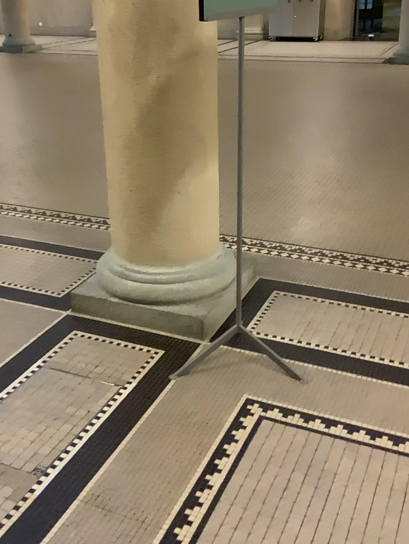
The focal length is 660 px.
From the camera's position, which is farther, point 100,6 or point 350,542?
point 100,6

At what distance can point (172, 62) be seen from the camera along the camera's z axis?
273 cm

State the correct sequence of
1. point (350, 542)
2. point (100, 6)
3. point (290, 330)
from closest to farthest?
point (350, 542) < point (100, 6) < point (290, 330)

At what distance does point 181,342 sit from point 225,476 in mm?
856

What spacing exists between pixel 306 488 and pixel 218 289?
1207mm

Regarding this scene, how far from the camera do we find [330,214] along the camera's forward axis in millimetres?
4460

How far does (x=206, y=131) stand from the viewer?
2941 millimetres

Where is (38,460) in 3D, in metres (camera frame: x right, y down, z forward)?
(-0.57, 0.65, 2.32)

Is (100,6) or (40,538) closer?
(40,538)

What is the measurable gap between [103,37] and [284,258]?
1.70m

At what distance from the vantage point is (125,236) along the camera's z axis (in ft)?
10.3

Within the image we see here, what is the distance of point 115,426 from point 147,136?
1213 millimetres

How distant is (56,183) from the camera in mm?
4944

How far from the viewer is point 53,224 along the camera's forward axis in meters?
4.33

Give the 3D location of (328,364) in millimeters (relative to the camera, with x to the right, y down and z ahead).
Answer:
(518, 386, 2829)

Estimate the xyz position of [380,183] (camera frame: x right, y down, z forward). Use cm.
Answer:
(133, -66, 496)

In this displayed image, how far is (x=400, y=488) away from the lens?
2.18 meters

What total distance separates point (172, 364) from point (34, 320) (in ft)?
2.60

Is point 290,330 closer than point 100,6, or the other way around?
point 100,6

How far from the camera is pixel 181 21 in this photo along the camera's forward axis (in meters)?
2.65

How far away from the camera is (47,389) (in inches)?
106

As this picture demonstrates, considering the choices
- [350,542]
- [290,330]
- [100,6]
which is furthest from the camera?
[290,330]

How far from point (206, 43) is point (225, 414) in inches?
60.3
